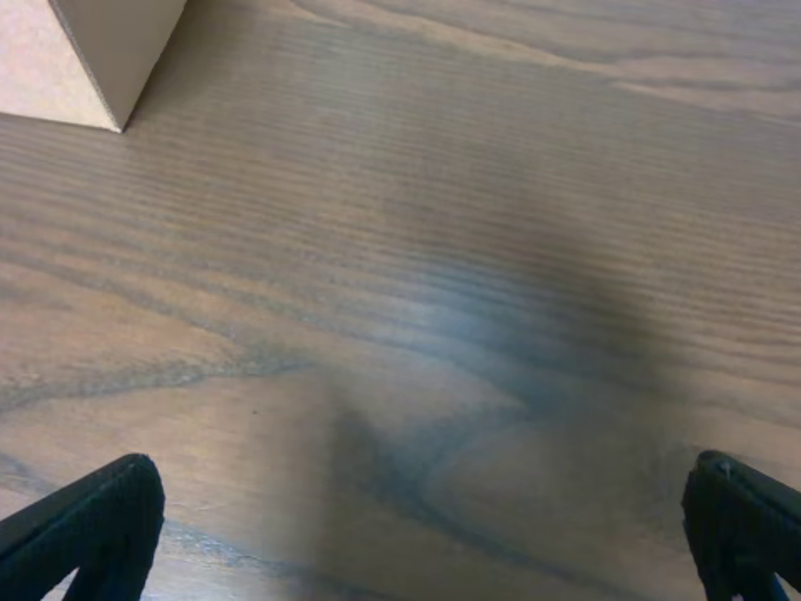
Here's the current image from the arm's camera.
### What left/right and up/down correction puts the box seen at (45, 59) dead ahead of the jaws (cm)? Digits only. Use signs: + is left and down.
+14.3, -6.9

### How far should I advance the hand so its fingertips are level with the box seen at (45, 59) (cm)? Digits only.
15.1

